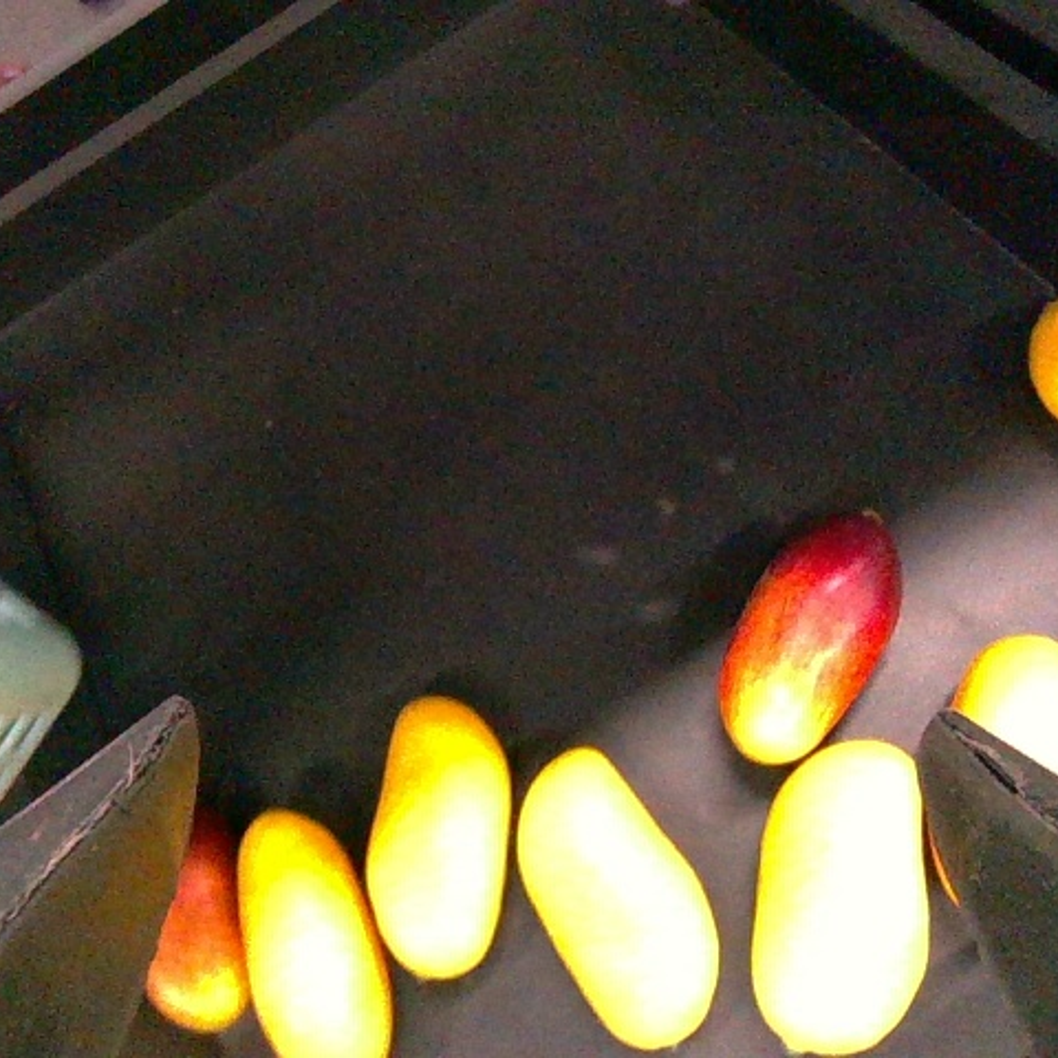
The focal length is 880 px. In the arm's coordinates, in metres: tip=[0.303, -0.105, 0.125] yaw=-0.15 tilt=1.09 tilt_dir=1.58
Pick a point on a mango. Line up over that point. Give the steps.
Mango: pixel (812, 633)
Spot straight below the gripper: (717, 975)
Error right in the picture ≈ 0.056 m
Error up in the picture ≈ 0.125 m
Picture right, in the arm's axes = (cos(yaw), sin(yaw)) = (cos(-0.15), sin(-0.15)) = (0.989, -0.149)
Picture up, in the arm's axes = (-sin(yaw), cos(yaw)) = (0.149, 0.989)
Move = error right × picture right + error up × picture up = 0.056 × (0.989, -0.149) + 0.125 × (0.149, 0.989) = (0.074, 0.115) m
Goal = tip + move = (0.303, -0.105) + (0.074, 0.115) = (0.377, 0.010) m
Length of the move = √(0.074² + 0.115²) = 0.137 m
Lined up before the move (within 0.02 m)? 0.137 ≥ 0.02, so no
